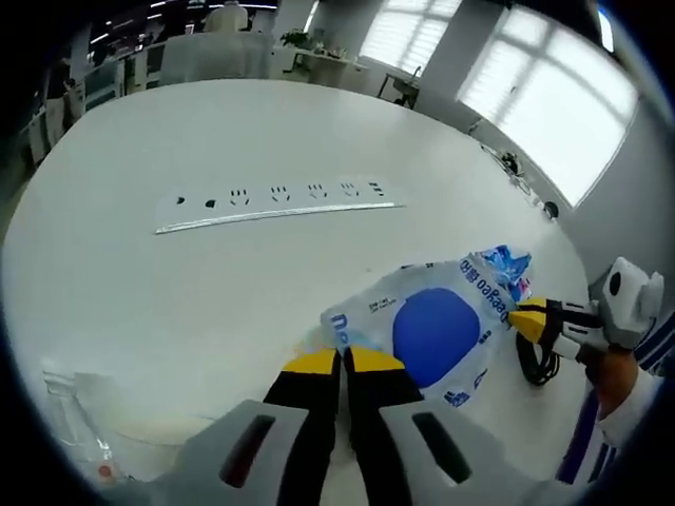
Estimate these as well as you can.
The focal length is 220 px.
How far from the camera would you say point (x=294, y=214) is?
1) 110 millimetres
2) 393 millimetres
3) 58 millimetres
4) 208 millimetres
4
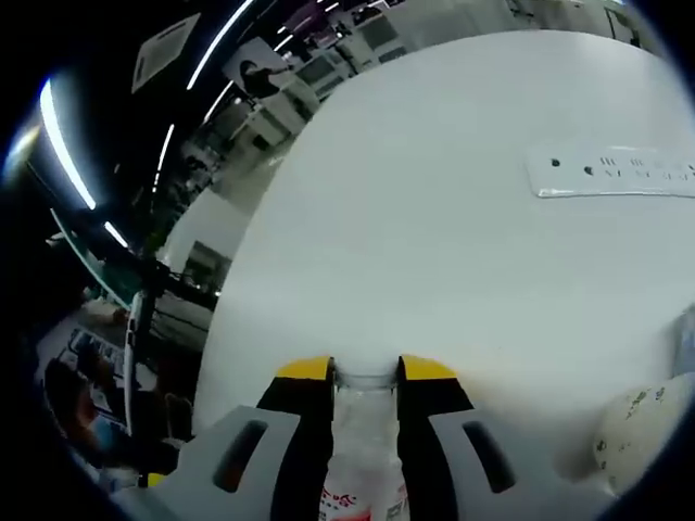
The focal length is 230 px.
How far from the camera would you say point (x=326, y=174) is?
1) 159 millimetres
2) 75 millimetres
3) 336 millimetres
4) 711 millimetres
3
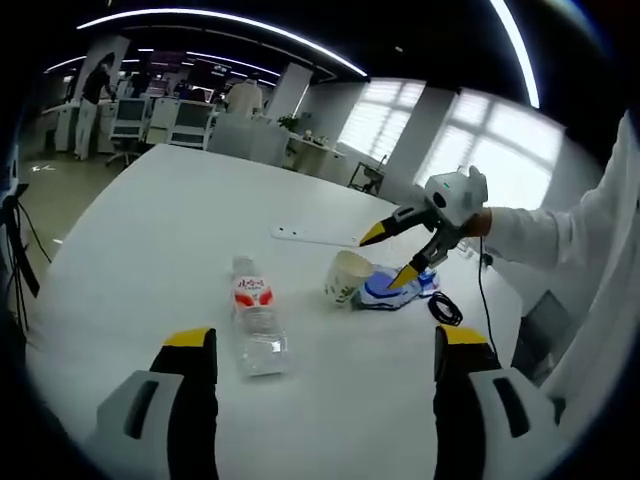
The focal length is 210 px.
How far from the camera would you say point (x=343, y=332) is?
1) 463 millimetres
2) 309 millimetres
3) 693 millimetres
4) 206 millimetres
2
